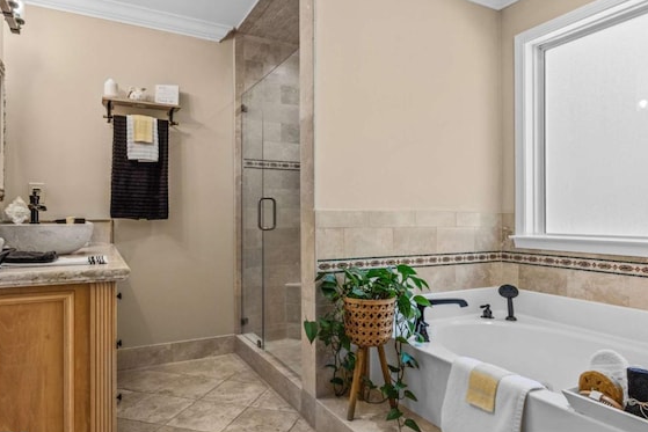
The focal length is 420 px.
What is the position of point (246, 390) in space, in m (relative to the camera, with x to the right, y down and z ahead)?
(-0.48, 1.09, 2.65)

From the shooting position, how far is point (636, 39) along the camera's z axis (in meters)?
2.16

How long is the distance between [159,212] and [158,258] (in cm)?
37

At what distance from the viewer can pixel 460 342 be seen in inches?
93.5

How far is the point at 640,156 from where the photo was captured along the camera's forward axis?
2144mm

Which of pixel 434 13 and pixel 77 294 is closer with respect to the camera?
pixel 77 294

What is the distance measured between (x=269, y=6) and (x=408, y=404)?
2.69 m

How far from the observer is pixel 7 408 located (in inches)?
53.9

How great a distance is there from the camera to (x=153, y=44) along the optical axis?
3101 mm

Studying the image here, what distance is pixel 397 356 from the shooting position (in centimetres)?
212

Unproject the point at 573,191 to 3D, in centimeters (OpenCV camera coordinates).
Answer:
(147, -14, 247)

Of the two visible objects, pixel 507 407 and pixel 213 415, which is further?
pixel 213 415

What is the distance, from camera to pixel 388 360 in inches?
84.2

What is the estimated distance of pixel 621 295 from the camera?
2.14 metres

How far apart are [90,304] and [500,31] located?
2.82 m

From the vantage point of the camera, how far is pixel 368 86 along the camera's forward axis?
226 centimetres

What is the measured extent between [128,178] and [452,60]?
7.44 feet

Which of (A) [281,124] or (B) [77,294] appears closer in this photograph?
(B) [77,294]

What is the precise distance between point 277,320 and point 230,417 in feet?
2.81

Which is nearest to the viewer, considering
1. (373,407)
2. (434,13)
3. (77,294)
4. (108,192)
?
(77,294)

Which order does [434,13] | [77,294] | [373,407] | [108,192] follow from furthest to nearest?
[108,192]
[434,13]
[373,407]
[77,294]

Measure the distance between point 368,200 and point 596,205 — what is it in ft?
4.23

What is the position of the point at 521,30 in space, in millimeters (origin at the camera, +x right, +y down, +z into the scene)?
(1241, -1169, 2635)
